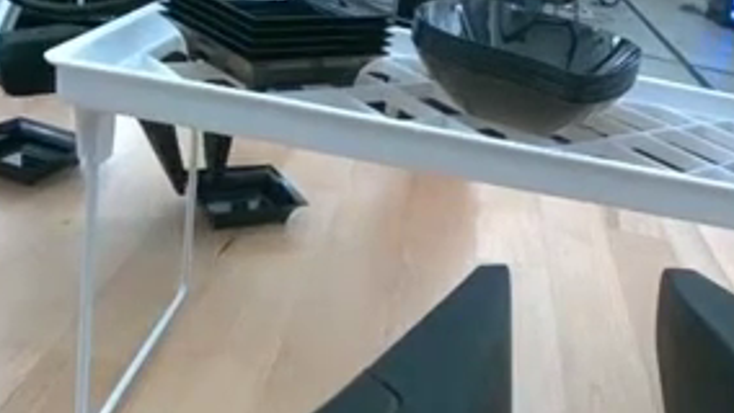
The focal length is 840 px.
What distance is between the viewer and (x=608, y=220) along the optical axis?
0.594 meters

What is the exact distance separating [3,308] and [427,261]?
8.62 inches

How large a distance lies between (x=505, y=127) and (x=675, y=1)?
4.029 m

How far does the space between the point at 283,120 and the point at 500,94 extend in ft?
0.251

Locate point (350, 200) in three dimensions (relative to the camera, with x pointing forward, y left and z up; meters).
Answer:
(0.566, 0.009, 0.005)

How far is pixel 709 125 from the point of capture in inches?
12.76

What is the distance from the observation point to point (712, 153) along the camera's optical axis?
0.965ft

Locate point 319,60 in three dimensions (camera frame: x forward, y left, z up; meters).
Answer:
(0.299, 0.015, 0.051)

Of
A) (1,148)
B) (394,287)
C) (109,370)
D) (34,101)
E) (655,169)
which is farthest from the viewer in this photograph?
(34,101)

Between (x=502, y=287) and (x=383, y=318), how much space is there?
348 mm

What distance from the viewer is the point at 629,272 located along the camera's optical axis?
20.70 inches

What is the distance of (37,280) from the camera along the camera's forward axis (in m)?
0.433

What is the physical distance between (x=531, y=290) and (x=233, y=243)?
17.2 cm

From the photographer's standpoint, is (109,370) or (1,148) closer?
(109,370)

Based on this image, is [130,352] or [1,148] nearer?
[130,352]

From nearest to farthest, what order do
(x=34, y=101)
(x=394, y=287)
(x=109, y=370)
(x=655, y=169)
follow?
1. (x=655, y=169)
2. (x=109, y=370)
3. (x=394, y=287)
4. (x=34, y=101)

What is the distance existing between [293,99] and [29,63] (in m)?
0.209

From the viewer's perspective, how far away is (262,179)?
0.546 m

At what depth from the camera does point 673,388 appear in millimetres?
92

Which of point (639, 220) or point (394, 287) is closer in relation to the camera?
point (394, 287)

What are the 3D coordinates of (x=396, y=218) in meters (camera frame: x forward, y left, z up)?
(0.550, -0.021, -0.007)

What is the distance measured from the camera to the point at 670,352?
0.093 m

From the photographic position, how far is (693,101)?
35.6 cm
